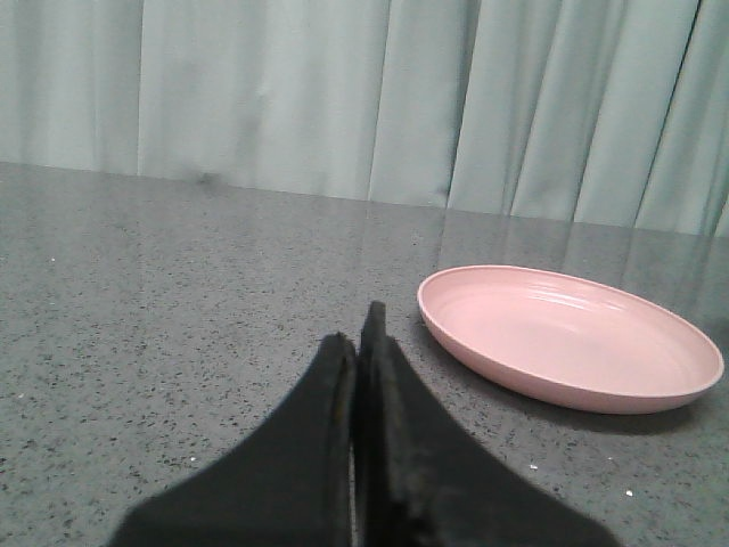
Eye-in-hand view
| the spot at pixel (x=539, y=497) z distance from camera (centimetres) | 6.4 |
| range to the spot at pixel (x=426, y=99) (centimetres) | 75.1 |
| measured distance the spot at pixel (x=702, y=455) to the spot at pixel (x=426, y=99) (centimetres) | 55.7 |
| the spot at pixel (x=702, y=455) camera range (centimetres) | 29.7 |
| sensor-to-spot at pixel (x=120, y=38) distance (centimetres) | 71.1 |
